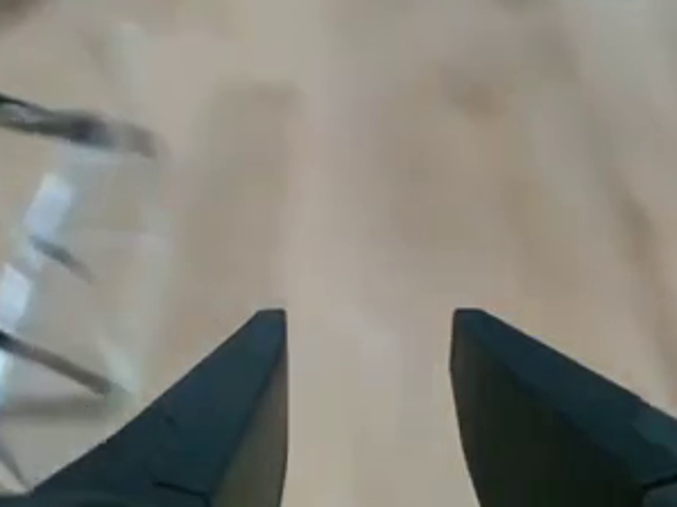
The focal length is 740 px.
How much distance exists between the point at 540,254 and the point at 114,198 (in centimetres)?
18.9

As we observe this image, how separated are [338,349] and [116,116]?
0.177m

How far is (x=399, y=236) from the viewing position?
1.026 ft

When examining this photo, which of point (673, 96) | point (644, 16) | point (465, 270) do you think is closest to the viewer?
point (465, 270)

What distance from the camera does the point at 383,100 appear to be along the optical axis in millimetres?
364

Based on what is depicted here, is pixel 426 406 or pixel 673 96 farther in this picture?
pixel 673 96

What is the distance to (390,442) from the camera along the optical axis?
0.854 feet

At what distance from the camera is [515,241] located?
1.013 ft

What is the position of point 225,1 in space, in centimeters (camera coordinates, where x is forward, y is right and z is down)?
(42.2, -6.7, -14.9)

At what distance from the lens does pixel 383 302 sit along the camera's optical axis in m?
0.294

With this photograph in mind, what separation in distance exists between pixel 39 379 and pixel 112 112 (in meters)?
0.150

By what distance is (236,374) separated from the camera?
0.272ft

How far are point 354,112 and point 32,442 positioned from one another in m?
0.206

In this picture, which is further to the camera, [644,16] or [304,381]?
[644,16]

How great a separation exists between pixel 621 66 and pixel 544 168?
8.4 centimetres

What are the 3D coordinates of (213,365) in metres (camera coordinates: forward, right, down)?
(0.085, -0.015, 0.013)

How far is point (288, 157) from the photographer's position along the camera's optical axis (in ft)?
1.125

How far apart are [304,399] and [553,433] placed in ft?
0.666

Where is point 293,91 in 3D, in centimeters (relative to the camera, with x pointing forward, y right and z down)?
(37.0, -2.4, -8.3)

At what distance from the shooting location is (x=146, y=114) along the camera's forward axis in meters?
0.366

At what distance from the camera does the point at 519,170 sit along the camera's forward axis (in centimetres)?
33.2

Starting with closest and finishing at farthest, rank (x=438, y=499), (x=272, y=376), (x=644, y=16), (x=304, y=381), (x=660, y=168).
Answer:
(x=272, y=376)
(x=438, y=499)
(x=304, y=381)
(x=660, y=168)
(x=644, y=16)

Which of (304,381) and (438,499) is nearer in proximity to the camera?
(438,499)
